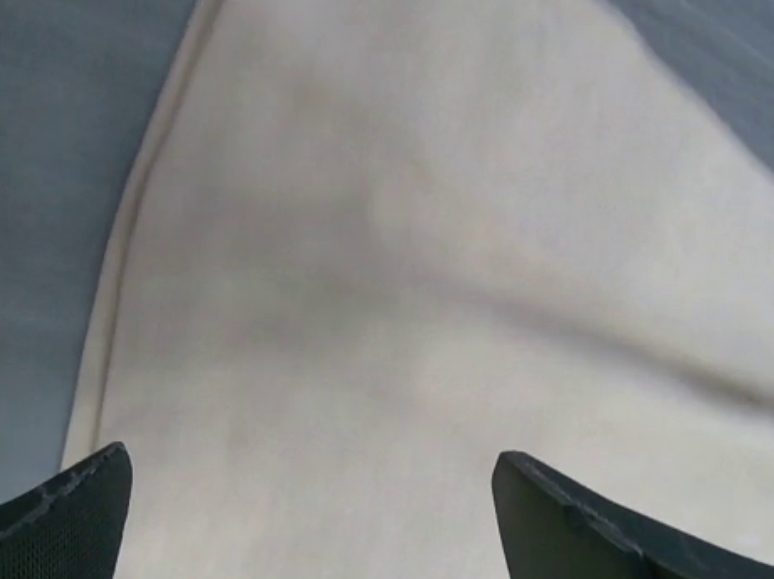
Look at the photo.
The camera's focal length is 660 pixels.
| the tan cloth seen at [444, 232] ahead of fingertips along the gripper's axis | 7.1cm. |
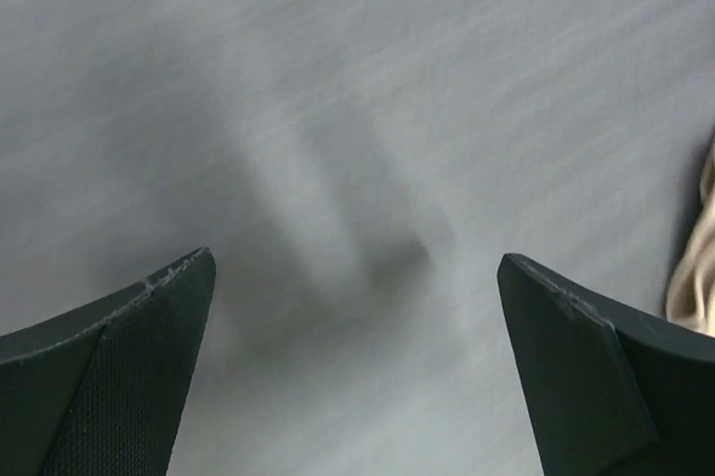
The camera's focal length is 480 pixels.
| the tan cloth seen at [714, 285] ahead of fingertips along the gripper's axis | 2.1cm. |
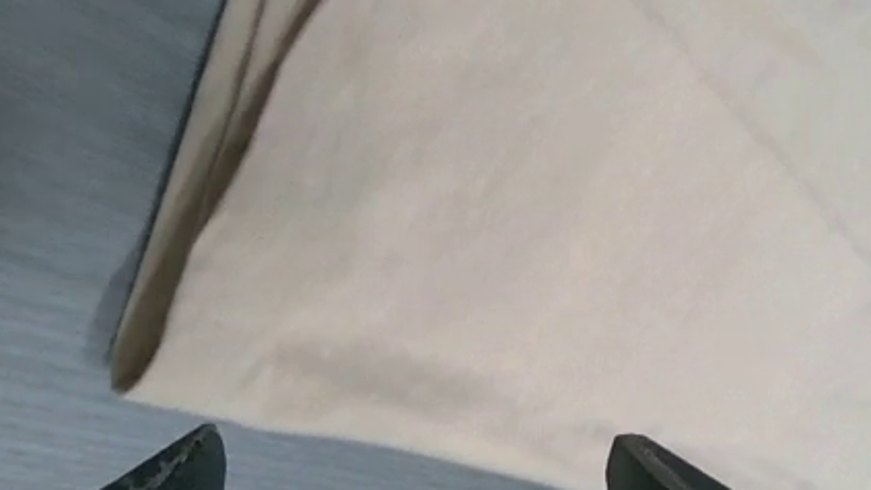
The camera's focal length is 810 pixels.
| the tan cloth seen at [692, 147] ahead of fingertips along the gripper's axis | 15.4cm. |
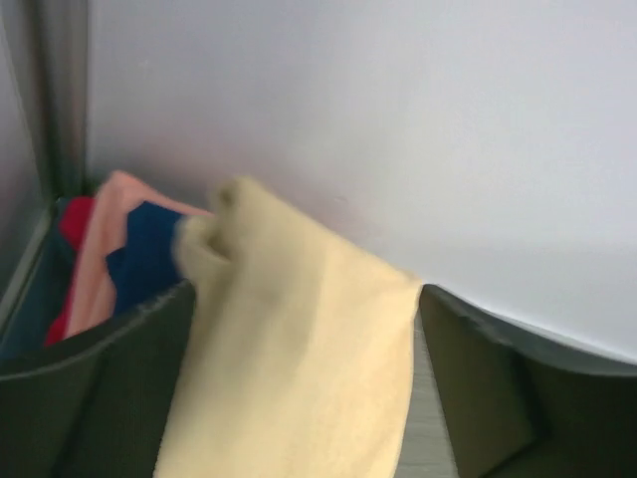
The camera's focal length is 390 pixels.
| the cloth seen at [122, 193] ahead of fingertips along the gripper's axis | 11.1cm. |
